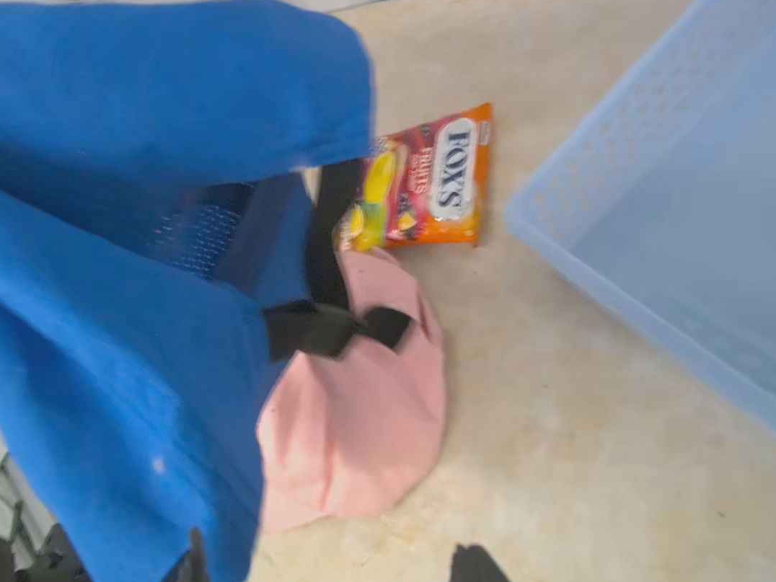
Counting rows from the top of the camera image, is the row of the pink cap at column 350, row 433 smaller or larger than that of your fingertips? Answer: smaller
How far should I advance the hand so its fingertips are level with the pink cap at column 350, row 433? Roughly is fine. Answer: 8 inches
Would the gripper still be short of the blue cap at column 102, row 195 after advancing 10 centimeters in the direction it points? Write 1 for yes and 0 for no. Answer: 0
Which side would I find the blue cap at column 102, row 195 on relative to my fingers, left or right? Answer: left
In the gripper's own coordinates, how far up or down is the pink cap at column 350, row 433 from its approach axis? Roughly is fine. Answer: down: 6 inches
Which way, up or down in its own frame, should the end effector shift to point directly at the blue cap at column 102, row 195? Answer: up
